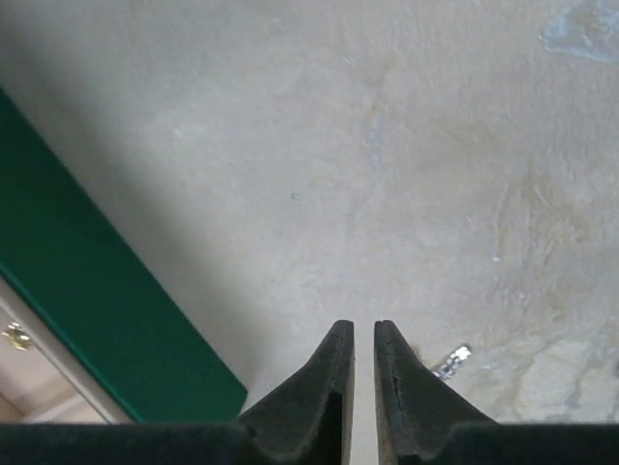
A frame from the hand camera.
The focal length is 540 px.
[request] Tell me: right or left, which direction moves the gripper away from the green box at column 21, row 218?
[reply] right
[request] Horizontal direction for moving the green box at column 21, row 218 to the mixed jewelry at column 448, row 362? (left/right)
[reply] right
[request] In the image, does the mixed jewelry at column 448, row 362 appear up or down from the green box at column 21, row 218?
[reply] down
